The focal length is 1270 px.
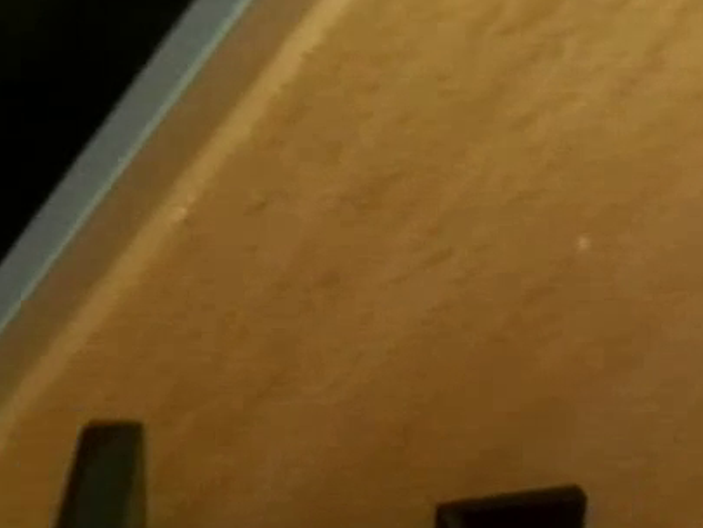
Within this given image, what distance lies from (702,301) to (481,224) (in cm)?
5.0

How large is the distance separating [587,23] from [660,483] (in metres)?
0.102

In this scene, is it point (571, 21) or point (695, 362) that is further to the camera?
point (695, 362)

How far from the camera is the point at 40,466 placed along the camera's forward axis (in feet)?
0.766

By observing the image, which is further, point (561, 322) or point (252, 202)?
point (561, 322)

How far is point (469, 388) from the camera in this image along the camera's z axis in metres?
0.248

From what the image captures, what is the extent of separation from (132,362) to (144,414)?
0.011 m

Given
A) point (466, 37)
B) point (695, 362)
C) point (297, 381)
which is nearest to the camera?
point (466, 37)

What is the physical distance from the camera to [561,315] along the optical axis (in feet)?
0.809

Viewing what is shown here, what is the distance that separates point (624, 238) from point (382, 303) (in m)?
0.047

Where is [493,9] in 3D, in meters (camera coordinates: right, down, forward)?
(0.023, -0.043, 0.217)

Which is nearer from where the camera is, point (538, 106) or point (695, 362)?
point (538, 106)

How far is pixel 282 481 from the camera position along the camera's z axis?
247 mm

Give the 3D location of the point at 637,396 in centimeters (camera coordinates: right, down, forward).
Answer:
(5.7, 2.7, 25.9)

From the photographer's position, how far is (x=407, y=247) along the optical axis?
0.232 meters

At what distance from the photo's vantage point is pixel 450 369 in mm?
245

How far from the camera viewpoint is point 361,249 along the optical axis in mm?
230

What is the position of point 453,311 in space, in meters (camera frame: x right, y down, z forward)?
(0.019, 0.009, 0.241)

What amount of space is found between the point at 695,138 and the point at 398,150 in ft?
0.183

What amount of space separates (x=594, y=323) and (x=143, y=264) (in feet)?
0.289

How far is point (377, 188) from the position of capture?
226mm

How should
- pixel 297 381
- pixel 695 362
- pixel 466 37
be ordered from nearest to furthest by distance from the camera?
pixel 466 37
pixel 297 381
pixel 695 362

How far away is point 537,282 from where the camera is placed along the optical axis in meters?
0.242
